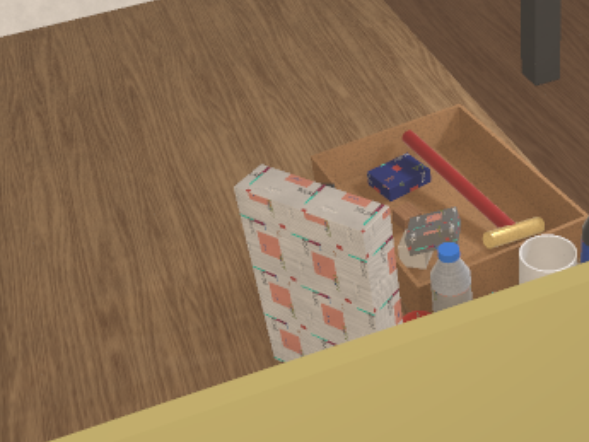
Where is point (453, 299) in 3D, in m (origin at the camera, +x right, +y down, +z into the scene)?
(0.221, 0.110, 1.319)

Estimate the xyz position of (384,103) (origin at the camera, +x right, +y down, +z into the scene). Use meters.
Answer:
(0.182, -0.237, 1.913)

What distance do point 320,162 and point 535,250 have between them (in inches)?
17.00

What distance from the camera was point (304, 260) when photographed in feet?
3.956

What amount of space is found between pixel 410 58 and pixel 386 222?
978mm

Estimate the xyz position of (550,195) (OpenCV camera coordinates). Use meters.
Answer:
(0.412, -0.041, 1.508)

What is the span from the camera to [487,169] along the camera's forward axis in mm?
1680

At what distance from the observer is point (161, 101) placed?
2047 millimetres

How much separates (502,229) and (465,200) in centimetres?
15.8

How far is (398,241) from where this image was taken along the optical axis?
1562 mm

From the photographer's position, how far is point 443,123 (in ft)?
5.683

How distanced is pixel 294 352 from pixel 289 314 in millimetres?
77

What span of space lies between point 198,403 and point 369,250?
0.478m

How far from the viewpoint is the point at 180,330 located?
4.862 ft

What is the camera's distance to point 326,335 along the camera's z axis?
4.183 ft

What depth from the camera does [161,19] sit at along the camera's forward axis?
7.760 feet

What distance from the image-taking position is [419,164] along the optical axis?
167.4 centimetres
